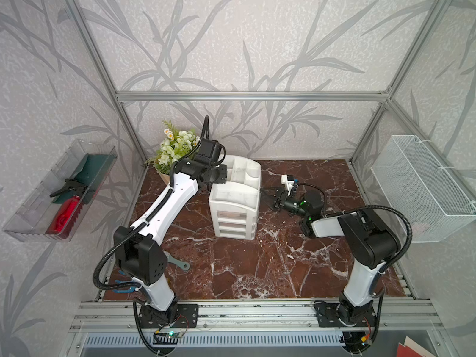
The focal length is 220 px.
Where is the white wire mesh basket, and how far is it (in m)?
(435, 200), 0.618 m
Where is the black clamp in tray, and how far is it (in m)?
(79, 187), 0.666 m
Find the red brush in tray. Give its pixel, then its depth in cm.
(62, 224), 56.6 cm
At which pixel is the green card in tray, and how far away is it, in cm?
(93, 167), 77.7 cm
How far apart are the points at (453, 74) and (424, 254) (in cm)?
62.1
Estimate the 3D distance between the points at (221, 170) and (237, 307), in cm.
49.4
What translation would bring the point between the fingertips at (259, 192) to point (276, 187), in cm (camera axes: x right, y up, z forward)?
5.7, 2.2, -5.8
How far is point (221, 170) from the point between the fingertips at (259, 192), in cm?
19.9
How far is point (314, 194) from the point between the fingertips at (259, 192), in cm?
20.8
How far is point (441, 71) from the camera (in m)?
0.739
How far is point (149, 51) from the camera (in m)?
0.839
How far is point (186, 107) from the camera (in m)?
1.029
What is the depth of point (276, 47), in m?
0.834
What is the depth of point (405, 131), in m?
0.852
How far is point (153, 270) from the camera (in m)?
0.464
